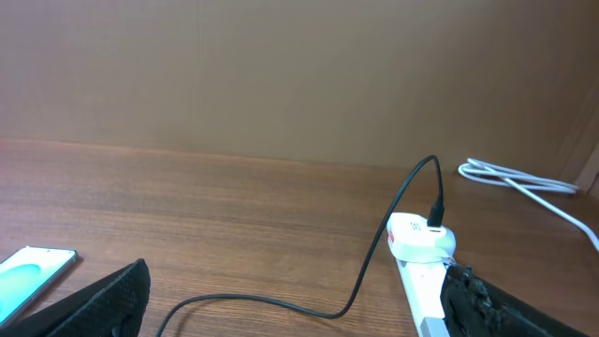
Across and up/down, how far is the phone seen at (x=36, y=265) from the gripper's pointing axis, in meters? 0.284 m to the left, then 0.161 m down
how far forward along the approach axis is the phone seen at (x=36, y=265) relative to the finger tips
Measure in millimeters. ~180 mm
